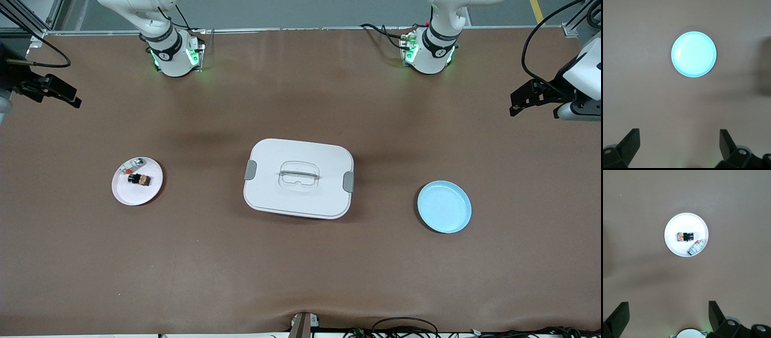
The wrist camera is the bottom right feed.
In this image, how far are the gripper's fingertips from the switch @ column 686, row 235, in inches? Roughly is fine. Looks like 17 inches.
